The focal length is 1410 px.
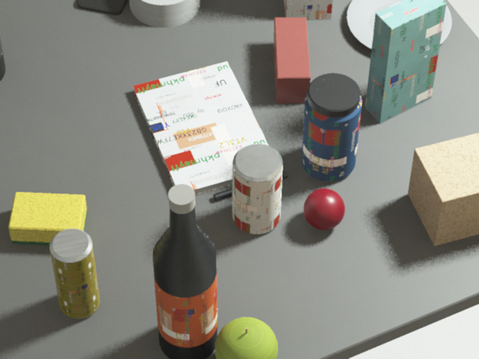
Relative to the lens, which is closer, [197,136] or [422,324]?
[422,324]

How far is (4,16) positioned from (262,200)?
58.5cm

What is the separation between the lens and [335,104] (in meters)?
1.882

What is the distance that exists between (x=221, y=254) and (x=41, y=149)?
12.60 inches

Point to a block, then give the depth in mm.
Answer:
(291, 60), 2064 mm

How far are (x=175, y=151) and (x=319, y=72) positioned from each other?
0.883 ft

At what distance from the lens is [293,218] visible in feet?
6.401

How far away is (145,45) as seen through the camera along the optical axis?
7.085 feet

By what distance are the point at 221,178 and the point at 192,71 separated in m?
0.210

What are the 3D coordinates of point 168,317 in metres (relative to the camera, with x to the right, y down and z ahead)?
(-0.087, 0.169, 1.731)

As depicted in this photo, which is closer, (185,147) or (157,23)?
(185,147)

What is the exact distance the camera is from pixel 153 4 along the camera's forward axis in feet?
7.053

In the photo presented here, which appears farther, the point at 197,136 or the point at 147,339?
the point at 197,136

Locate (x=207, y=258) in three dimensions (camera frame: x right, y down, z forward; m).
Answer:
(-0.037, 0.093, 1.663)

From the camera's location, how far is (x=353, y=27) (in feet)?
7.103

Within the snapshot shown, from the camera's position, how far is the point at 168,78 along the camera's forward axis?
6.883 ft

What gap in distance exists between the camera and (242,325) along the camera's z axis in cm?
175.5

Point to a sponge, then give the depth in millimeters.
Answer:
(45, 216), 1905 millimeters

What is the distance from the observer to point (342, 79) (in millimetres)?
1910
